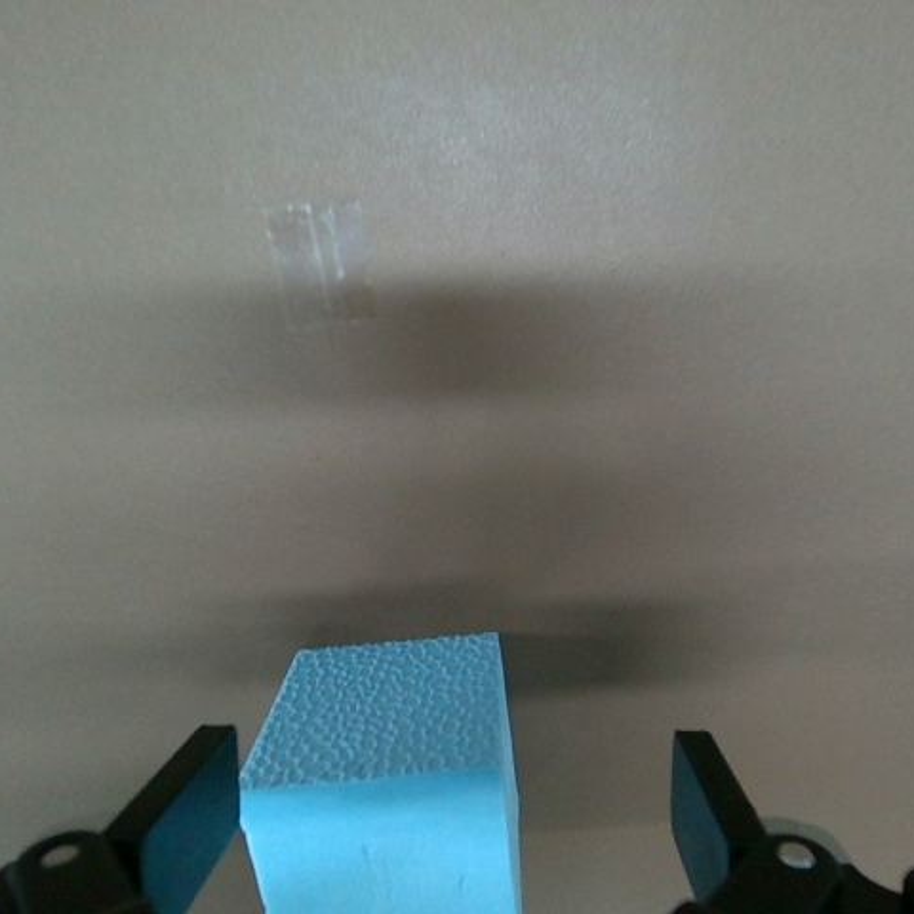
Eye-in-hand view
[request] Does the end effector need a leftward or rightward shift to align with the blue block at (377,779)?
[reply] left
